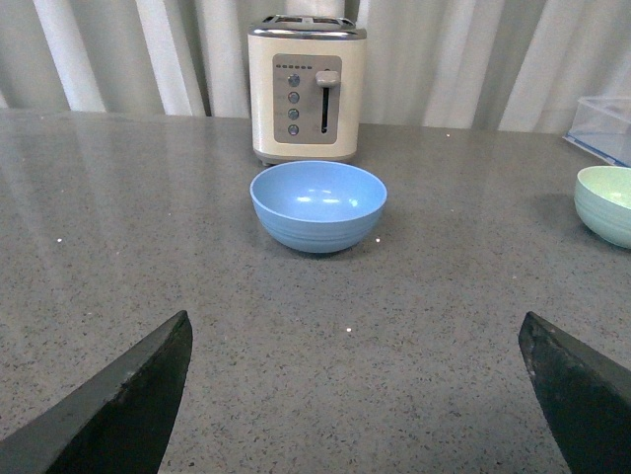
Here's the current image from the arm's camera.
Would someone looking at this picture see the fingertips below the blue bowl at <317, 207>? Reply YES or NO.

YES

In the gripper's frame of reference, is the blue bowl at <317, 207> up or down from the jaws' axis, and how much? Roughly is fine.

12 centimeters down

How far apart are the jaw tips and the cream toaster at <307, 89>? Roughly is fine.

45 centimeters

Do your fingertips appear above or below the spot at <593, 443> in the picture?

above

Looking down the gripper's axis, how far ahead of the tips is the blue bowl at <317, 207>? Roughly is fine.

33 centimeters

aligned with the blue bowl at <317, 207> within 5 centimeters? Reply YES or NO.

NO

